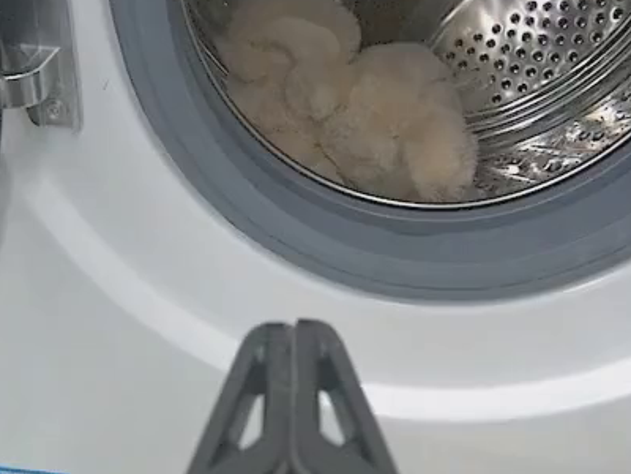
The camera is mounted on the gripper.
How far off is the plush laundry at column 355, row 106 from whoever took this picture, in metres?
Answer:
0.640
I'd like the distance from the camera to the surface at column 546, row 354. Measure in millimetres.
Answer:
468
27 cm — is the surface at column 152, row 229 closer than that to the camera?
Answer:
No
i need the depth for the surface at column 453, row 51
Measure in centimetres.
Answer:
77.4
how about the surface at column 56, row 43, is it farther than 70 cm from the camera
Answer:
No
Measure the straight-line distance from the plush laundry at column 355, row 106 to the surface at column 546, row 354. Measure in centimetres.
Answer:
27.0
